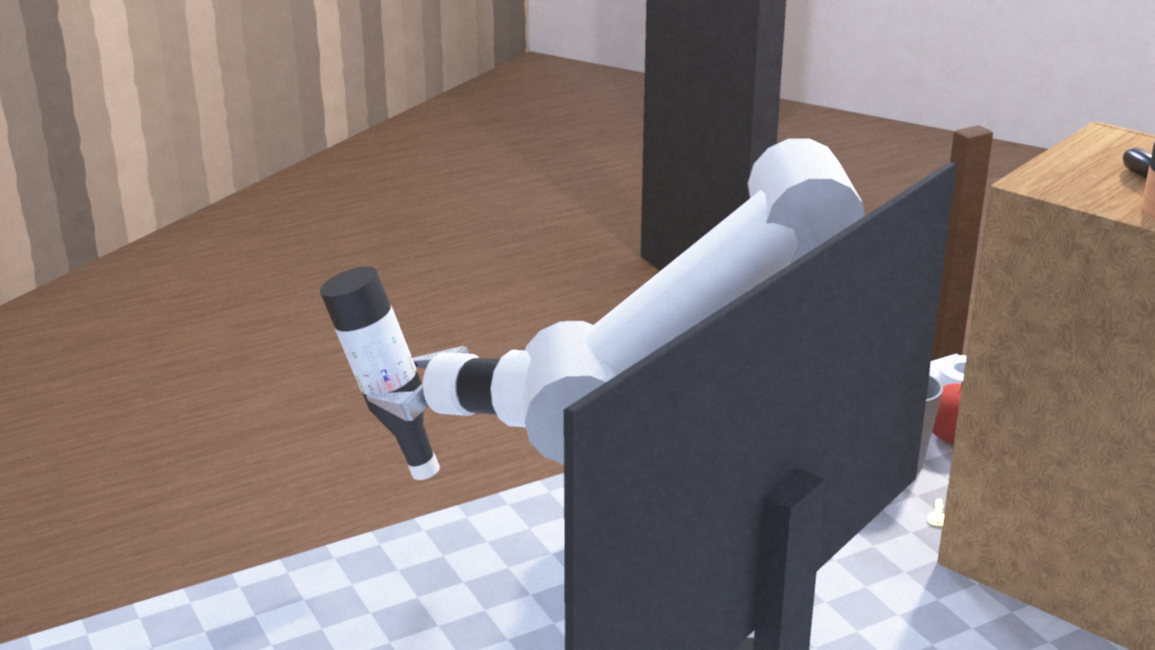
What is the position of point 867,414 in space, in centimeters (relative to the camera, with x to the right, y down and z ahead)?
(25.8, 8.0, 131.5)

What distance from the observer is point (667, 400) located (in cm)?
102.4

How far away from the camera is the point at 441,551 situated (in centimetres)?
159.2

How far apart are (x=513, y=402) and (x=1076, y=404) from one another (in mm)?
529

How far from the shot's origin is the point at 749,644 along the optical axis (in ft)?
4.733

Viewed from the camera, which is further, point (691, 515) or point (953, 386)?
point (953, 386)

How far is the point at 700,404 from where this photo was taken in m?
1.064

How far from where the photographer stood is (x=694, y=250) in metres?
1.395

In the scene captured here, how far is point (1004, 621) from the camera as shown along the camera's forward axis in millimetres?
1489

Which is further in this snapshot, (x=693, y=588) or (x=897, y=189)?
(x=897, y=189)

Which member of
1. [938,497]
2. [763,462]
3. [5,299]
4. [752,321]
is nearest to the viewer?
[752,321]

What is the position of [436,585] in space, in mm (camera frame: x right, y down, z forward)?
(-147, 271, 1540)

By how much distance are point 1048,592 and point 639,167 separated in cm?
318.7

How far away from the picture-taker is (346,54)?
468.0 cm

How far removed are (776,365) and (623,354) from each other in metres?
0.233

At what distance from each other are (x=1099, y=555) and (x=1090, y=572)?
0.95 inches

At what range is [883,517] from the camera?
5.404 feet
